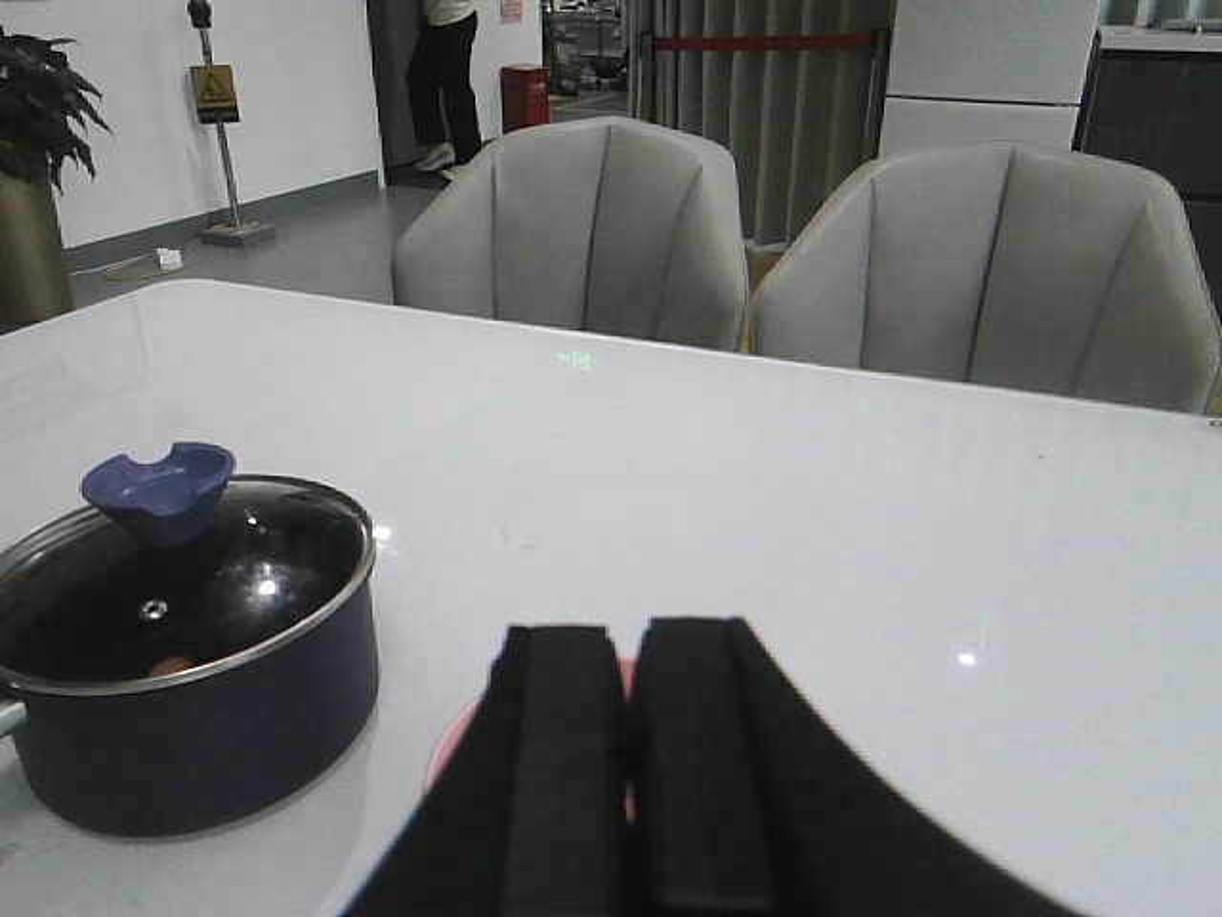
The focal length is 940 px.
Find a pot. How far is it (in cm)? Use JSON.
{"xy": [188, 648], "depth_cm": 37.7}
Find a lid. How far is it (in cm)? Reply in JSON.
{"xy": [107, 612], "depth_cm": 39.9}
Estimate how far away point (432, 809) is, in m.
0.084
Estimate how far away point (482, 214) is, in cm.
125.4
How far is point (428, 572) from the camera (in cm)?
58.4
